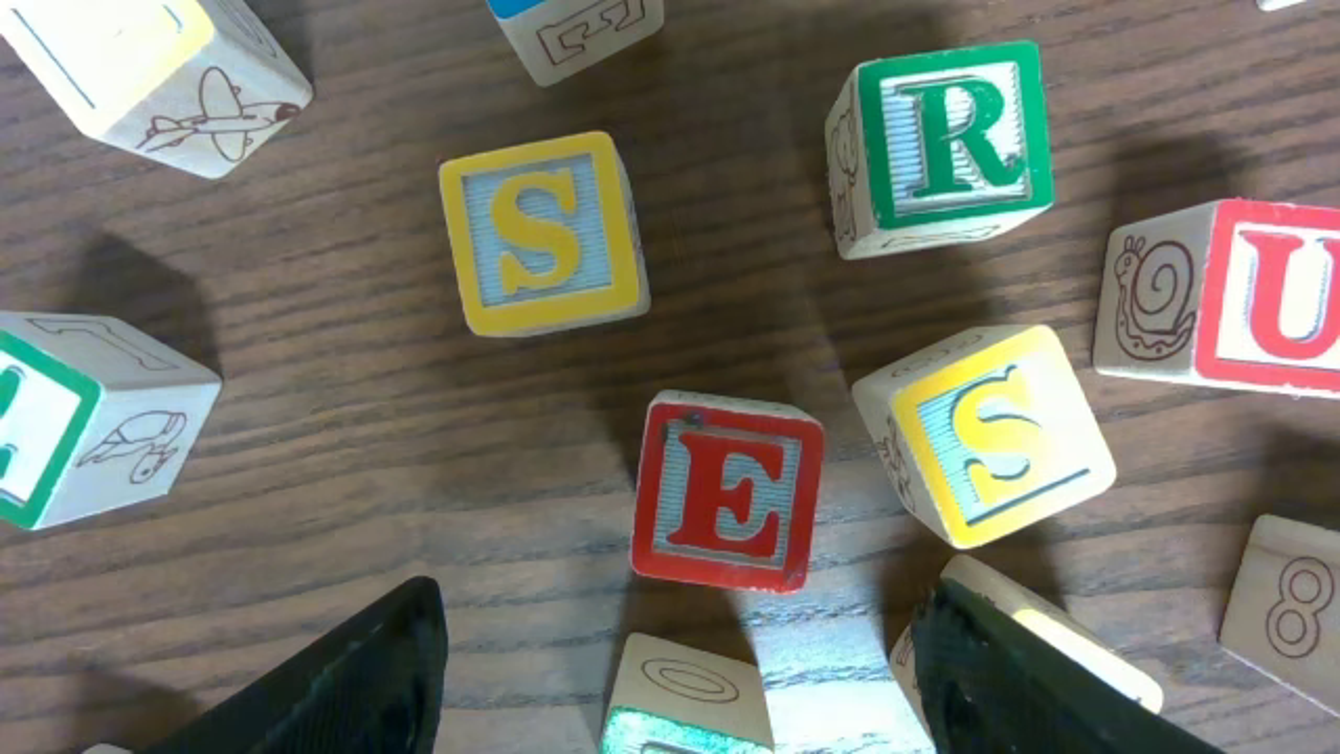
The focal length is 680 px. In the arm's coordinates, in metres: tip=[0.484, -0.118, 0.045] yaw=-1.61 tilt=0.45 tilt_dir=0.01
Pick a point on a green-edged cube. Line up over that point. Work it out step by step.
Green-edged cube: pixel (685, 702)
Where the gripper would land: (672, 576)
Error right in the image: about 0.002 m
Error up in the image: about -0.026 m
Image right, in the arm's axes = (cos(yaw), sin(yaw)) = (cos(-1.61), sin(-1.61)) = (-0.039, -0.999)
Image up, in the arm's axes = (-sin(yaw), cos(yaw)) = (0.999, -0.039)
Move = error right * image right + error up * image up = 0.002 * (-0.039, -0.999) + (-0.026) * (0.999, -0.039) = (-0.026, -0.001) m
Goal = tip + move = (0.484, -0.118) + (-0.026, -0.001) = (0.458, -0.119) m
Length of the move = sqrt((-0.026)^2 + (-0.001)^2) = 0.026 m
Lined up before moving (within 0.02 m)? 0.026 >= 0.02, so no
